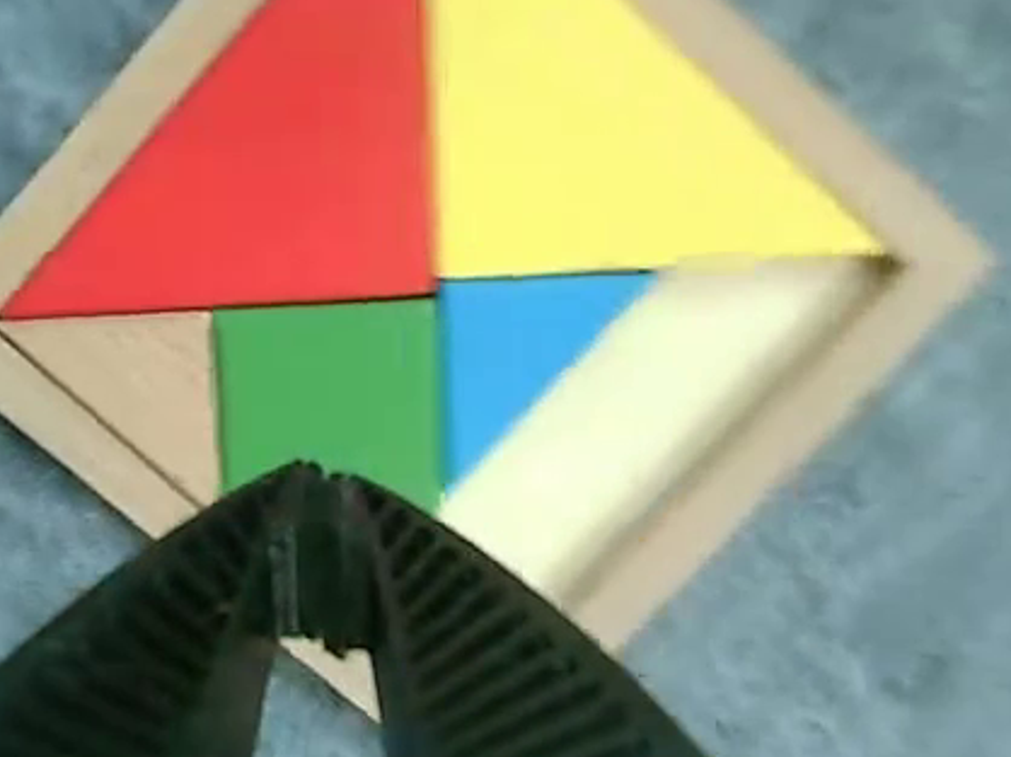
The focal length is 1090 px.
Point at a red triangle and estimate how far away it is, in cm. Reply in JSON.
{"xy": [286, 158], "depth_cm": 16.7}
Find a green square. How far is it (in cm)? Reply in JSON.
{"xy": [327, 385], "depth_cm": 17.2}
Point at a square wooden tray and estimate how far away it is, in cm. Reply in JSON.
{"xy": [671, 1], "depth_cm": 16.3}
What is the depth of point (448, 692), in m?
0.092
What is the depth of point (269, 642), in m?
0.110
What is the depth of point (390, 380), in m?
0.172
